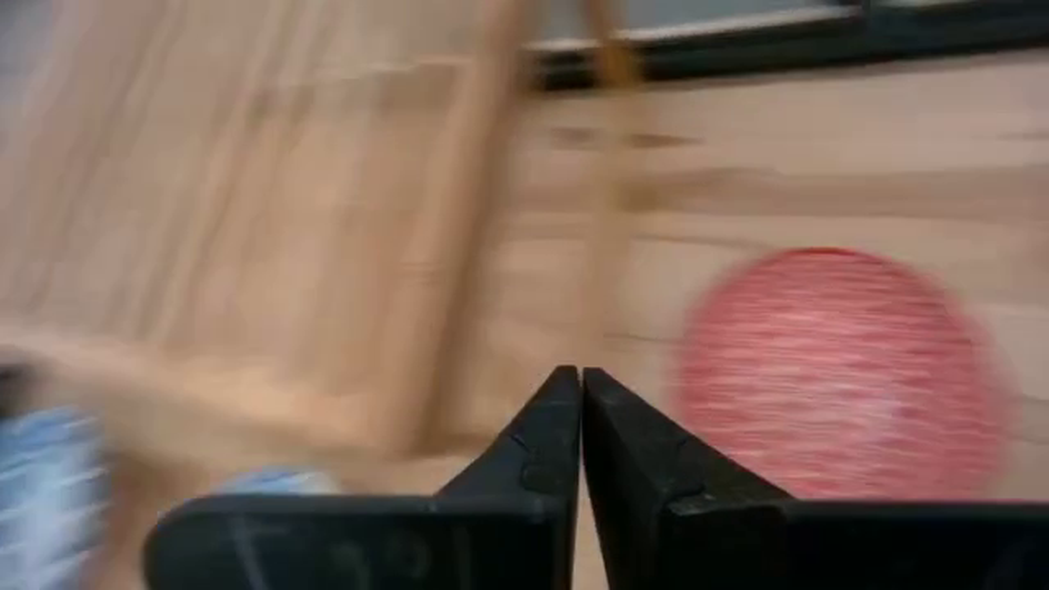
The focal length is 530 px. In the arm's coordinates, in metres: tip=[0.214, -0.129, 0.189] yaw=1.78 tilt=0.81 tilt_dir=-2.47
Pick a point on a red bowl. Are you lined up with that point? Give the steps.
Red bowl: pixel (836, 369)
Going straight down, the gripper lands at: (715, 449)
Offset right in the image ~ 0.064 m
Offset up in the image ~ 0.037 m
Image right, in the arm's axes = (cos(yaw), sin(yaw)) = (cos(1.78), sin(1.78)) = (-0.208, 0.978)
Image up, in the arm's axes = (-sin(yaw), cos(yaw)) = (-0.978, -0.208)
Move = offset right * image right + offset up * image up = 0.064 * (-0.208, 0.978) + 0.037 * (-0.978, -0.208) = (-0.049, 0.055) m
Target = tip + move = (0.214, -0.129) + (-0.049, 0.055) = (0.165, -0.074) m
Length of the move = sqrt((-0.049)**2 + 0.055**2) = 0.074 m
Lined up (within 0.02 m)? 0.074 >= 0.02, so no
